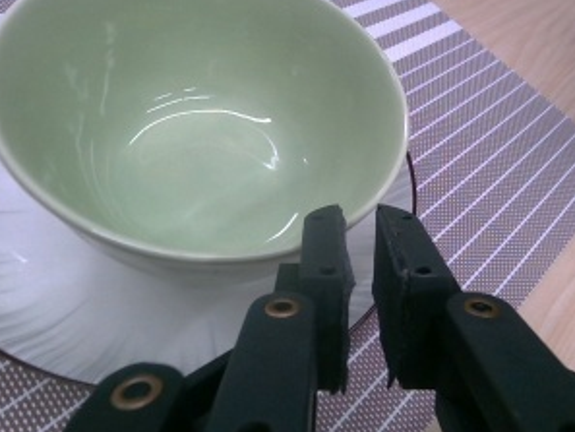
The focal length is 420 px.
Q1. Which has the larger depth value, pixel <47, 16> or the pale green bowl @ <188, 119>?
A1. pale green bowl @ <188, 119>

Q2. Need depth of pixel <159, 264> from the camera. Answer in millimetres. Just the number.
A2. 95

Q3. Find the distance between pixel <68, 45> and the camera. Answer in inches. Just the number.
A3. 5.3

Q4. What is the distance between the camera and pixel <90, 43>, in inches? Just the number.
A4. 5.7

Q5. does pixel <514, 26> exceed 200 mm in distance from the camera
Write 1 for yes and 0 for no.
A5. 1

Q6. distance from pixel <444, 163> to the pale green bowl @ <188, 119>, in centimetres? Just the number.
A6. 13.9

